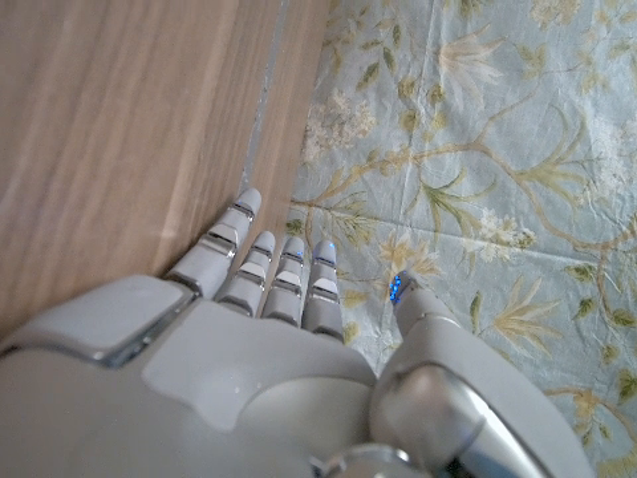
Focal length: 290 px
the floral cloth @ (x=510, y=158) camera distance ... 46 centimetres
direct distance the floral cloth @ (x=510, y=158)–the point at (x=343, y=108) ... 27 centimetres
distance from camera to the point at (x=439, y=191) ... 47 centimetres
